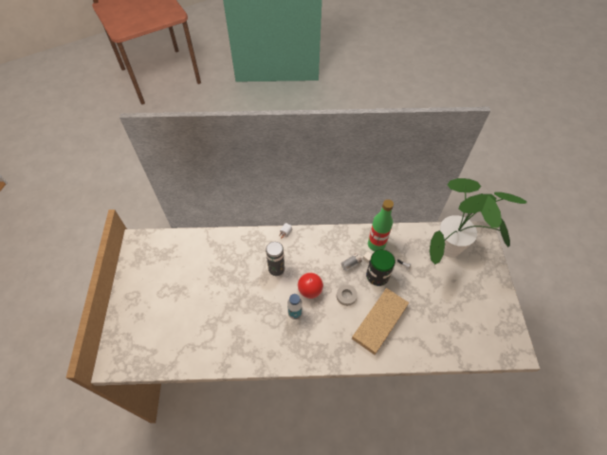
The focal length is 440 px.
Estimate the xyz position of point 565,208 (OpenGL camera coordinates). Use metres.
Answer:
(1.393, 0.103, -2.311)

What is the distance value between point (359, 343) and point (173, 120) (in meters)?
0.971

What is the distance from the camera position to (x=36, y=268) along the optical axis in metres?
2.102

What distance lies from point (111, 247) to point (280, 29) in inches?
69.01

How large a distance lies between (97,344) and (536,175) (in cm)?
231.6

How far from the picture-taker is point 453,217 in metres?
1.379

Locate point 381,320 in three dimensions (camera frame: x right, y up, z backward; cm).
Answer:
(22.9, -27.3, -127.3)

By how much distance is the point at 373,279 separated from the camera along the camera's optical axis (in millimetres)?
1330

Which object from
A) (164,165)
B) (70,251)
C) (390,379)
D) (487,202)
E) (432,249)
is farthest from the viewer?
(70,251)

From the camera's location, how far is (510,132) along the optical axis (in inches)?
102.66

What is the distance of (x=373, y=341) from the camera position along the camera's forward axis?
1239 millimetres

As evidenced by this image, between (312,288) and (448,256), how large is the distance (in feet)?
1.544

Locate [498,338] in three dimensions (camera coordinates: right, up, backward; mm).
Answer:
(570, -326, -1273)

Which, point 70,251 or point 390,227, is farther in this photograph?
point 70,251

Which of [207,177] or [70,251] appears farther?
[70,251]

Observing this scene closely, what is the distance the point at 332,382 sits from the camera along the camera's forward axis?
1.824m

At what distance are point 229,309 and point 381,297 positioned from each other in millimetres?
460

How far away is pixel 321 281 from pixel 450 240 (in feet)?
1.373

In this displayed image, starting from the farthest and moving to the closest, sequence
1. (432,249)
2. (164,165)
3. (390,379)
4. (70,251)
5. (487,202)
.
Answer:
1. (70,251)
2. (390,379)
3. (164,165)
4. (432,249)
5. (487,202)

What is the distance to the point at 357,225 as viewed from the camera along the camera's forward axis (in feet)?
4.863

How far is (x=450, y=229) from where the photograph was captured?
135.4cm

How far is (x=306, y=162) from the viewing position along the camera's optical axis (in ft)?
5.638
